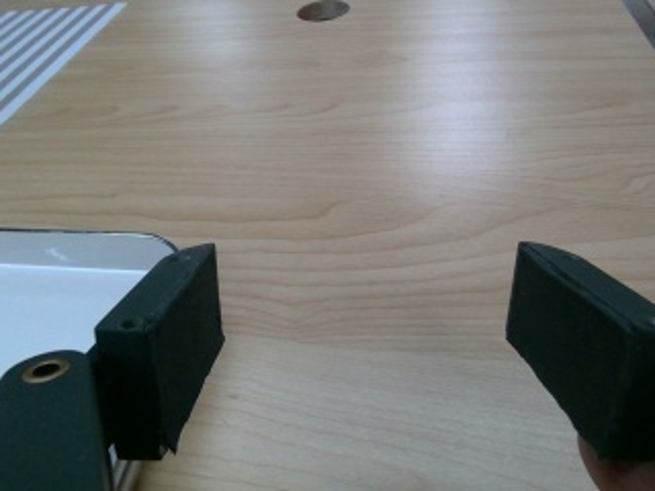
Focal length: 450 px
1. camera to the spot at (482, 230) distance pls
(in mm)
216 mm.
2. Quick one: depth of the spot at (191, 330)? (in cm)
8.3 cm.
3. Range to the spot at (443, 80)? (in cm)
30.7 cm.
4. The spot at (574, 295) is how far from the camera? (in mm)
78 mm.
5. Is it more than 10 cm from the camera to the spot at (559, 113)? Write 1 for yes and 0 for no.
1
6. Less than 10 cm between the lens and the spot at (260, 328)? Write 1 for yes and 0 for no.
0
